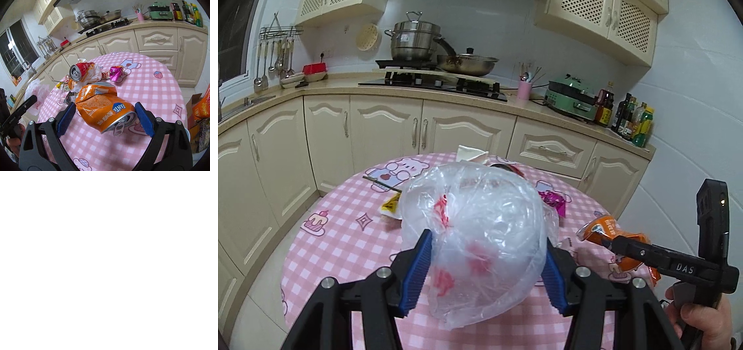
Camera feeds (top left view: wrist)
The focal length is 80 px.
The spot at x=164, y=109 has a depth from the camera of 125 millimetres.
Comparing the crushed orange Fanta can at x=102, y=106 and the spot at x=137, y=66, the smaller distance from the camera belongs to the crushed orange Fanta can at x=102, y=106.
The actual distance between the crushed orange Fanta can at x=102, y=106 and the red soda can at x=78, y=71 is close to 175 millimetres.
